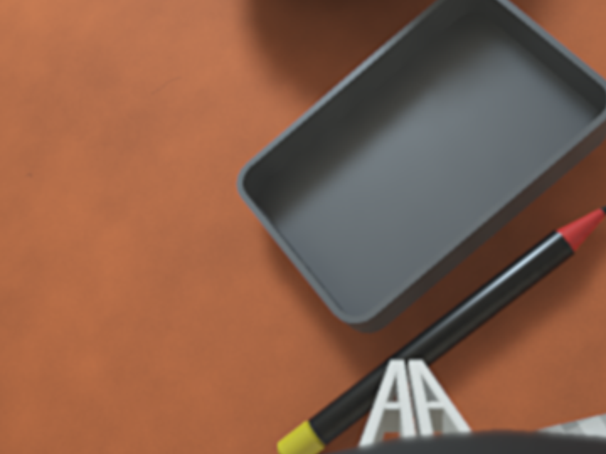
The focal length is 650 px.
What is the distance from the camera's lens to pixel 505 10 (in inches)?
8.63

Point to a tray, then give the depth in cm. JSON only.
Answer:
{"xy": [425, 153], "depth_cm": 22.4}

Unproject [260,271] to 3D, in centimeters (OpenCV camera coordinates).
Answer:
(-1.5, 1.6, 23.3)

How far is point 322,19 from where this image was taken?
261 mm

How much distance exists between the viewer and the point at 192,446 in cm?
21.9

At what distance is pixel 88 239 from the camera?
0.261m

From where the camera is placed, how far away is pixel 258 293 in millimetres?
230

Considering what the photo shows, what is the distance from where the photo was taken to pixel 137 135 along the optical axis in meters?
0.271

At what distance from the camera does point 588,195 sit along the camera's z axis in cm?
20.4

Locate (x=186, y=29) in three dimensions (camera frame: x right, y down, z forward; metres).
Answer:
(-0.048, -0.082, 0.281)

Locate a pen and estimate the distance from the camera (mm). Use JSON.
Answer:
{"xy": [441, 335], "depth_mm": 194}

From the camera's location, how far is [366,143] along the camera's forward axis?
0.233 metres

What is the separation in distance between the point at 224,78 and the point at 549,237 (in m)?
0.143
